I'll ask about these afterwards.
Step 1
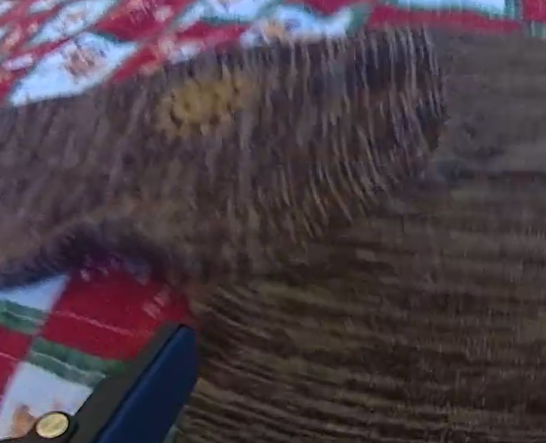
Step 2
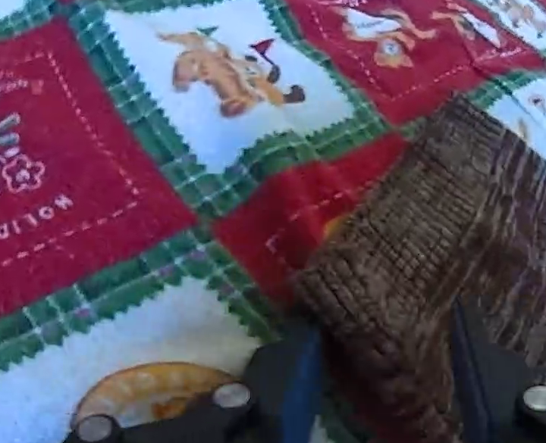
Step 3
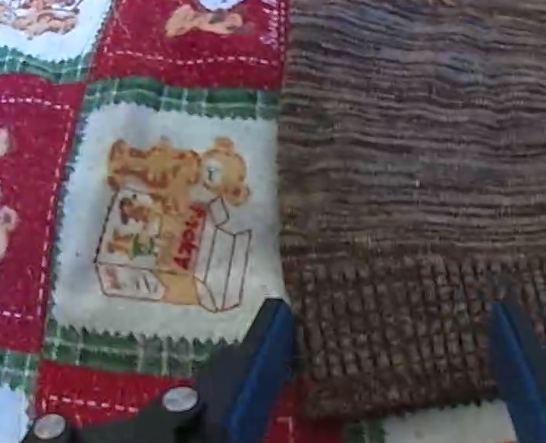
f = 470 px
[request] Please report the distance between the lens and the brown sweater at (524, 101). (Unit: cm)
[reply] From the viewpoint of this photo, the brown sweater at (524, 101) is 14.2 cm away.
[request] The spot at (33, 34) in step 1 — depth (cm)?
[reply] The camera sees the spot at (33, 34) in step 1 at a depth of 38.9 cm.
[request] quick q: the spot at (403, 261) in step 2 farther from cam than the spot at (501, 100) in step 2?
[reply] no
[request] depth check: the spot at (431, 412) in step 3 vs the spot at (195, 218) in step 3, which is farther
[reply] When the spot at (431, 412) in step 3 and the spot at (195, 218) in step 3 are compared by camera distance, the farther is the spot at (195, 218) in step 3.
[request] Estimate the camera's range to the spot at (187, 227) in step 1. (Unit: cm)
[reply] Measured from the camera, the spot at (187, 227) in step 1 is 15.3 cm away.
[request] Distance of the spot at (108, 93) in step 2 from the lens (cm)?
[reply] The image puts the spot at (108, 93) in step 2 at a depth of 12.5 cm.
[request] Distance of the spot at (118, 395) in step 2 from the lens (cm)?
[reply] The spot at (118, 395) in step 2 has a depth from the camera of 8.7 cm.
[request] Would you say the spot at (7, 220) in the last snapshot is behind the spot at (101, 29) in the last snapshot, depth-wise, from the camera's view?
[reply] no
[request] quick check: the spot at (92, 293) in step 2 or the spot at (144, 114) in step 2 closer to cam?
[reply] Of the spot at (92, 293) in step 2 and the spot at (144, 114) in step 2, the shallower in depth is the spot at (92, 293) in step 2.
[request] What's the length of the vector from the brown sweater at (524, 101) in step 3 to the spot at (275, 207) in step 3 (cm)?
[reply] The 3D distance between the brown sweater at (524, 101) in step 3 and the spot at (275, 207) in step 3 comes to 9.5 cm.
